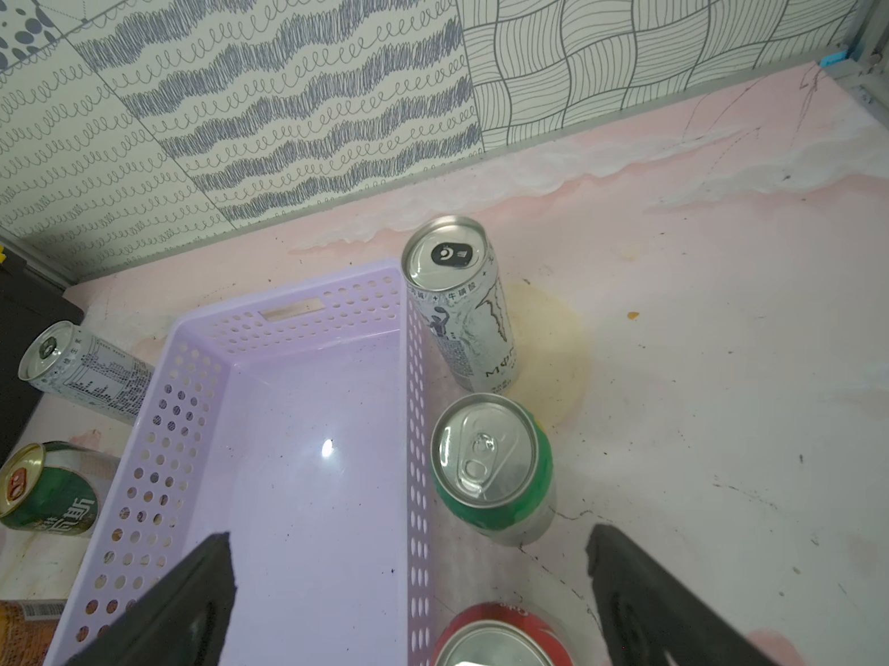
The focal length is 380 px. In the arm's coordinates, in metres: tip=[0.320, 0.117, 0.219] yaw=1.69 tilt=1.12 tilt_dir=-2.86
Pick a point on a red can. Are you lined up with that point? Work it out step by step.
Red can: pixel (498, 639)
Spot straight below the gripper: (511, 601)
Error right in the picture ≈ 0.006 m, ignoring height (the point only appears left of the landing spot because of the viewpoint)
Error up in the picture ≈ -0.018 m
Picture right, in the arm's axes = (cos(yaw), sin(yaw)) = (cos(1.69), sin(1.69)) = (-0.119, 0.993)
Picture up, in the arm's axes = (-sin(yaw), cos(yaw)) = (-0.993, -0.119)
Move = error right × picture right + error up × picture up = 0.006 × (-0.119, 0.993) + (-0.018) × (-0.993, -0.119) = (0.017, 0.008) m
Target = tip + move = (0.320, 0.117) + (0.017, 0.008) = (0.337, 0.125) m
Distance to move = √(0.017² + 0.008²) = 0.019 m
Lined up (within 0.02 m)? 0.019 < 0.02, so yes
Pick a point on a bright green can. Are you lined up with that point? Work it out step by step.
Bright green can: pixel (51, 485)
Spot straight below the gripper: (511, 601)
Error right in the picture ≈ -0.337 m
Error up in the picture ≈ 0.071 m
Picture right, in the arm's axes = (cos(yaw), sin(yaw)) = (cos(1.69), sin(1.69)) = (-0.119, 0.993)
Picture up, in the arm's axes = (-sin(yaw), cos(yaw)) = (-0.993, -0.119)
Move = error right × picture right + error up × picture up = -0.337 × (-0.119, 0.993) + 0.071 × (-0.993, -0.119) = (-0.030, -0.343) m
Target = tip + move = (0.320, 0.117) + (-0.030, -0.343) = (0.290, -0.226) m
Distance to move = √((-0.030)² + (-0.343)²) = 0.344 m
Lined up (within 0.02 m)? 0.344 ≥ 0.02, so no
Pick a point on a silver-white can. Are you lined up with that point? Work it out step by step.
Silver-white can: pixel (449, 258)
Spot straight below the gripper: (511, 601)
Error right in the picture ≈ 0.005 m, ignoring height (the point only appears left of the landing spot because of the viewpoint)
Error up in the picture ≈ 0.150 m
Picture right, in the arm's axes = (cos(yaw), sin(yaw)) = (cos(1.69), sin(1.69)) = (-0.119, 0.993)
Picture up, in the arm's axes = (-sin(yaw), cos(yaw)) = (-0.993, -0.119)
Move = error right × picture right + error up × picture up = 0.005 × (-0.119, 0.993) + 0.150 × (-0.993, -0.119) = (-0.150, -0.013) m
Target = tip + move = (0.320, 0.117) + (-0.150, -0.013) = (0.170, 0.104) m
Distance to move = √((-0.150)² + (-0.013)²) = 0.151 m
Lined up (within 0.02 m)? 0.151 ≥ 0.02, so no
